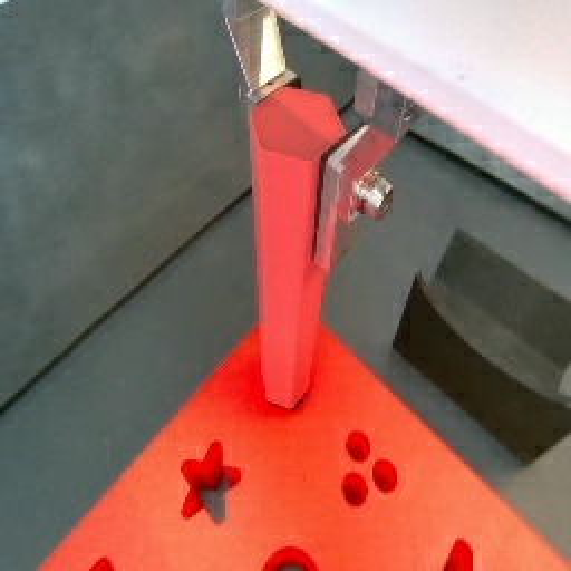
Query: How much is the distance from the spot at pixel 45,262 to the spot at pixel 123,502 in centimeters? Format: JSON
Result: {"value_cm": 18.3}
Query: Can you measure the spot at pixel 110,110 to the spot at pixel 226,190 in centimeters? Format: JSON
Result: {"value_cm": 12.7}
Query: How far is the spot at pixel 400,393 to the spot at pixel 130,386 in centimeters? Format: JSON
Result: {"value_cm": 22.8}
